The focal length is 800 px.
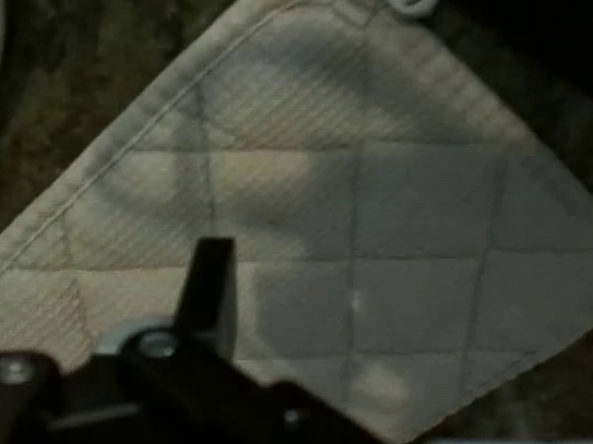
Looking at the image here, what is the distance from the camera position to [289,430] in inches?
3.58

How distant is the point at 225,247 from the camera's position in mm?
150

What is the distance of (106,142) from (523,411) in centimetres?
23.5

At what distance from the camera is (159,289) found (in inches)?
12.02

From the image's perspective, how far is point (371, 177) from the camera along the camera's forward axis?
0.928 ft

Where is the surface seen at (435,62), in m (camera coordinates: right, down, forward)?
(0.045, -0.052, 0.258)

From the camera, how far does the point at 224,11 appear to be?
0.820 feet

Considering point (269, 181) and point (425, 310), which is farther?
point (425, 310)

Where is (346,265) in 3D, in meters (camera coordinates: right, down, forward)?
(0.019, 0.016, 0.307)

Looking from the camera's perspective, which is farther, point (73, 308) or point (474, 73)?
point (73, 308)

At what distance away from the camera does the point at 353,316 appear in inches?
12.69

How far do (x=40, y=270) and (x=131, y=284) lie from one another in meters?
0.03

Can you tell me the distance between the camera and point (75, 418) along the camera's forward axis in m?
0.11

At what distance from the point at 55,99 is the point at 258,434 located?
19.8 centimetres

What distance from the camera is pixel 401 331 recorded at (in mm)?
330

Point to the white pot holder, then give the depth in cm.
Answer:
[356, 204], 29.0 cm

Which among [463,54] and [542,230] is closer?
[463,54]

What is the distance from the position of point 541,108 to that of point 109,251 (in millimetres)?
163
